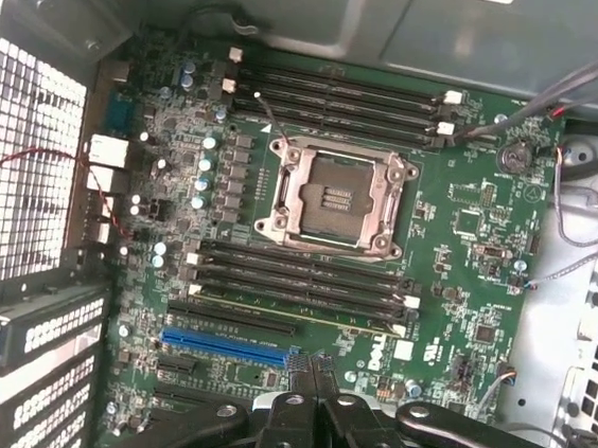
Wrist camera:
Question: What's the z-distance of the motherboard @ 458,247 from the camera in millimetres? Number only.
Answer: 294

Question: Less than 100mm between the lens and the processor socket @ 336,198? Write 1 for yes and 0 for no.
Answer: 0

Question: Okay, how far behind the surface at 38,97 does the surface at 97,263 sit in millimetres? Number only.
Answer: 76

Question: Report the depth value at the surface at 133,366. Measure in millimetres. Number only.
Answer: 295

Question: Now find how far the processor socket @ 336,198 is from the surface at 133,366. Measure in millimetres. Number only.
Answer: 190

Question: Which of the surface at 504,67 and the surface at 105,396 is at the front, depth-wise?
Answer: surface at 504,67

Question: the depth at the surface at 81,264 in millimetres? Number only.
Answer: 270

